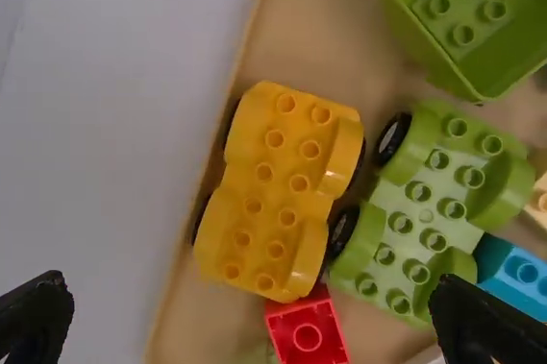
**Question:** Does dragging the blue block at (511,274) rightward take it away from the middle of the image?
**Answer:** yes

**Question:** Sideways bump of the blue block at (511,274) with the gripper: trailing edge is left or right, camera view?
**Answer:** left

